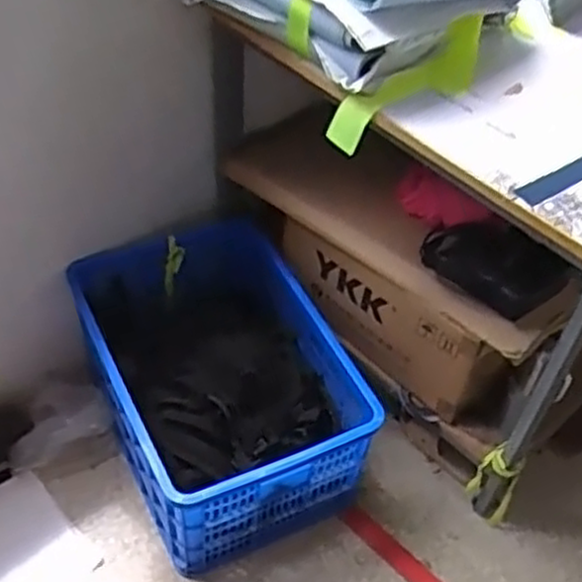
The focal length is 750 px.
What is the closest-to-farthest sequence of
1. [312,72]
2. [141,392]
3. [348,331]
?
1. [312,72]
2. [141,392]
3. [348,331]

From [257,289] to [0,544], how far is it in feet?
2.276

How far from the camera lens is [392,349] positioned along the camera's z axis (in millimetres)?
1448

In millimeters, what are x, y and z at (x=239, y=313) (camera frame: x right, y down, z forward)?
(-108, 50, 1617)

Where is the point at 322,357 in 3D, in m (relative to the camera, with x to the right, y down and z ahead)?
(0.062, 0.132, 1.468)

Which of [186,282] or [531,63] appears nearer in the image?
[531,63]

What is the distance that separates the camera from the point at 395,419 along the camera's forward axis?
64.86 inches

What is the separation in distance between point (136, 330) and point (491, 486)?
806mm

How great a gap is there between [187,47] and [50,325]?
23.60 inches

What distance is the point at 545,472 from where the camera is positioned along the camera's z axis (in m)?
1.570

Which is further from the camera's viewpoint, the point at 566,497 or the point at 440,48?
the point at 566,497

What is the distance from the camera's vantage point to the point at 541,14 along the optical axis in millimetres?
1404

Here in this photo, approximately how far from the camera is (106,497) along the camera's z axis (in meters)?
1.460

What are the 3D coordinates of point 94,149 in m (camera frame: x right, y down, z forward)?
(-0.368, -0.261, 1.498)

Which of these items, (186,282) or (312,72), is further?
(186,282)

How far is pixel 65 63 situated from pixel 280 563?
3.076 ft

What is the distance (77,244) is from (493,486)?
98.9 cm

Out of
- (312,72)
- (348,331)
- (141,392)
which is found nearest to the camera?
(312,72)

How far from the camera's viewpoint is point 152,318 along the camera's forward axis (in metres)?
1.615

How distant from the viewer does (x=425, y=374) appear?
141.9cm

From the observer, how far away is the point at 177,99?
57.80 inches

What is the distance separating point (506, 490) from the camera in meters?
1.458

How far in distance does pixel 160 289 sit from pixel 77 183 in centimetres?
25.7
